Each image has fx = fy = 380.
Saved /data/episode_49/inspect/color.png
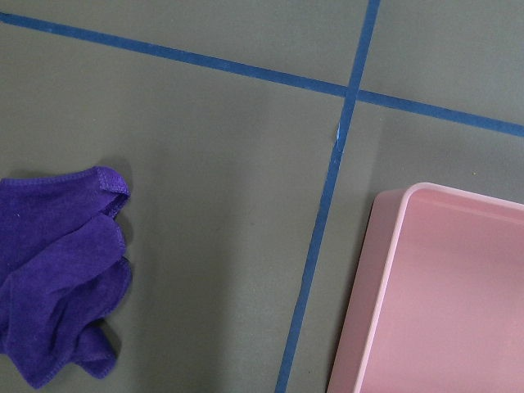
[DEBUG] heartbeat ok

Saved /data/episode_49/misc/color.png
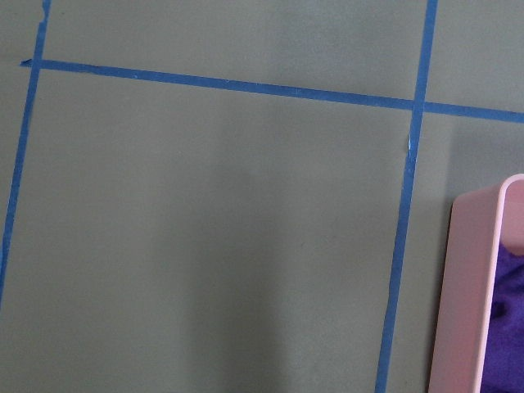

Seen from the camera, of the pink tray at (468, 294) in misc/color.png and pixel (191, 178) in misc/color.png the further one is pixel (191, 178) in misc/color.png.
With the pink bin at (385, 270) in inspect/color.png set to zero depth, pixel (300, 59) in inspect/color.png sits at 9 cm.
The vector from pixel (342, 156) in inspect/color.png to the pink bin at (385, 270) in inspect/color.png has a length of 13 cm.
